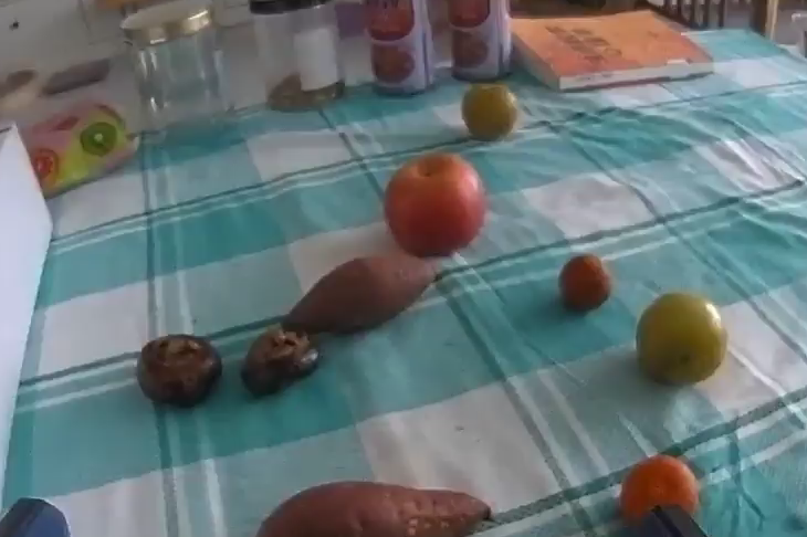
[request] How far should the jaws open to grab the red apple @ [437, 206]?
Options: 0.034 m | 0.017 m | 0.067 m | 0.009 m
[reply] 0.067 m
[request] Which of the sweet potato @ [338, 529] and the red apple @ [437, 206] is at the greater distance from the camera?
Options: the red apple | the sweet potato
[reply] the red apple
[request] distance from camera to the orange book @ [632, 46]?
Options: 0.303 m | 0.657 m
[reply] 0.657 m
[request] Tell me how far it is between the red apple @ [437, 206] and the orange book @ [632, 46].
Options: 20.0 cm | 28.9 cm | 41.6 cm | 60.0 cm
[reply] 41.6 cm
